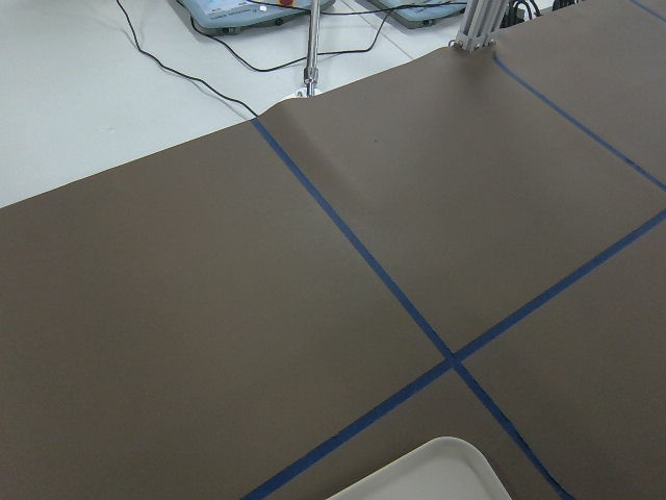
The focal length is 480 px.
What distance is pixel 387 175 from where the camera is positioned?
23.61 inches

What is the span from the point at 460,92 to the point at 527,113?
9.9 centimetres

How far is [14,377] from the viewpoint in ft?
1.388

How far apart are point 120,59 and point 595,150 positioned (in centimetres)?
79.3

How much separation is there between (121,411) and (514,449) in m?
0.341

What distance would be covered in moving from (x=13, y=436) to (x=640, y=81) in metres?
0.934

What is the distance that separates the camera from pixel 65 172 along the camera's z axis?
2.306ft

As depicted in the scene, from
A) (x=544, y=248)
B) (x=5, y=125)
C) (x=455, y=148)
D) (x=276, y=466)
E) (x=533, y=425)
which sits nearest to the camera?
(x=276, y=466)

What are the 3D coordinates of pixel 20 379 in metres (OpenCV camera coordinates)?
(-0.275, 0.111, 0.423)

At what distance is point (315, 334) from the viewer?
0.469m

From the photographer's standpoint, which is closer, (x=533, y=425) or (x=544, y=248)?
(x=533, y=425)

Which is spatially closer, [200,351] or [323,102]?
[200,351]

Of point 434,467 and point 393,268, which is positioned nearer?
point 434,467

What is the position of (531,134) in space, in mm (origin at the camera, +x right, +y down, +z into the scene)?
(272, -162, 665)

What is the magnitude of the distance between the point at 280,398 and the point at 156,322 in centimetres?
14.1

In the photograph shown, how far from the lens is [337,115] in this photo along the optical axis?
0.658m

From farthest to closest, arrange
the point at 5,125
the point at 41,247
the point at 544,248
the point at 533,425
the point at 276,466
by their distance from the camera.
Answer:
1. the point at 5,125
2. the point at 544,248
3. the point at 41,247
4. the point at 533,425
5. the point at 276,466

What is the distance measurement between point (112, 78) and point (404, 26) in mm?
573

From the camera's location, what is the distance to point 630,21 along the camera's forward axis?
87.2 cm

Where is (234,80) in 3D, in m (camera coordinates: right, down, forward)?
(-0.175, -0.304, 0.857)

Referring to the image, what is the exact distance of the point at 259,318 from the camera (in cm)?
47.5

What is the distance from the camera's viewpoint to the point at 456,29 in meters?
0.993

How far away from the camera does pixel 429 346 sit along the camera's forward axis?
471mm
